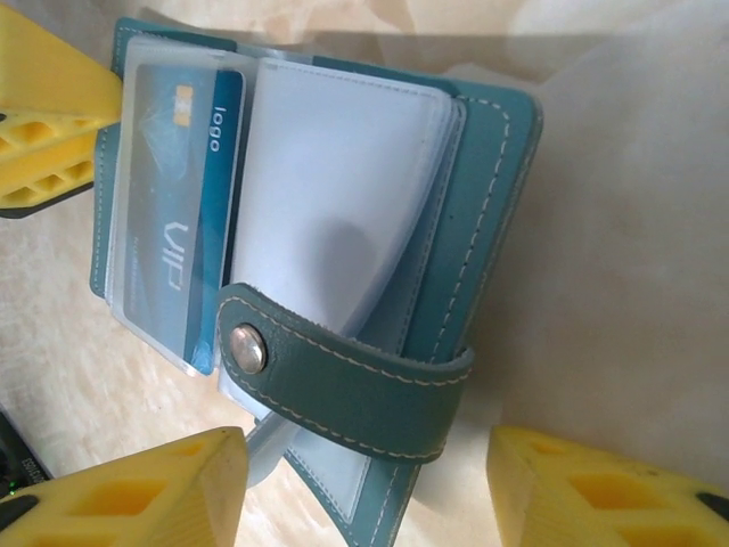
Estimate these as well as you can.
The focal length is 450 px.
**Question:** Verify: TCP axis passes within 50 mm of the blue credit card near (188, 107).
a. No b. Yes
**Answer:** a.

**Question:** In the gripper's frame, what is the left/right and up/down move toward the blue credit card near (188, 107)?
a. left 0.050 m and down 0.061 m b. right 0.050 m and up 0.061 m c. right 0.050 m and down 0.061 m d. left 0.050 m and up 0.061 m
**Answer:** d.

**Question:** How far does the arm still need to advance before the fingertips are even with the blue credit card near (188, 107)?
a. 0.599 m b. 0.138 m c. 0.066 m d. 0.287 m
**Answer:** c.

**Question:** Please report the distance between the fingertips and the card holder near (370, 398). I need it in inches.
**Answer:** 0.9 in

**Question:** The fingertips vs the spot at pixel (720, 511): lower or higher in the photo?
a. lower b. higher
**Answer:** b.

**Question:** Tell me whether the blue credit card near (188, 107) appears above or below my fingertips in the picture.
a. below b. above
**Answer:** b.

